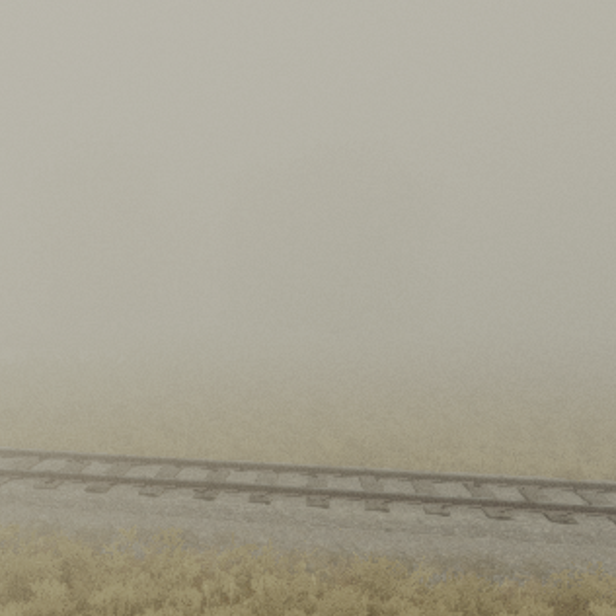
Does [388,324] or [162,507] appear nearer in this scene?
[162,507]

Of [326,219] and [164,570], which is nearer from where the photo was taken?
[164,570]

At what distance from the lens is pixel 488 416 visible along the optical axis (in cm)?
2419

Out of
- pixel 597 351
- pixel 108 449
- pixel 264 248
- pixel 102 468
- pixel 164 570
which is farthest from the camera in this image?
pixel 264 248

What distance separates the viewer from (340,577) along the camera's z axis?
9.40 metres

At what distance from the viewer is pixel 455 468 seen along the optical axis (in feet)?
50.8

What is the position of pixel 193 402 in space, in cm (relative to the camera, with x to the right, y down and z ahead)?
(-440, 365, 2335)

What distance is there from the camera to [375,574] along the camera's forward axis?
901 centimetres

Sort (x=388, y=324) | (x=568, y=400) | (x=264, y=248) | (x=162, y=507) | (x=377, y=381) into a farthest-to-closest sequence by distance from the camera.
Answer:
(x=264, y=248) > (x=388, y=324) > (x=377, y=381) > (x=568, y=400) > (x=162, y=507)

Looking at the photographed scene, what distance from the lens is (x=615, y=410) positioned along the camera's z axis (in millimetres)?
26792

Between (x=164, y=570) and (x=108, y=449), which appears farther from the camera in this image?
(x=108, y=449)

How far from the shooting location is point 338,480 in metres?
13.1

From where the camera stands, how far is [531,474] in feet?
51.9

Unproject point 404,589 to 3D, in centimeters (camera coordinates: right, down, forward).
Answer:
(142, 414, 886)

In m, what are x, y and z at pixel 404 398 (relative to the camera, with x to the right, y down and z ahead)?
(3.82, 3.78, 25.73)

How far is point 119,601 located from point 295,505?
4282 mm
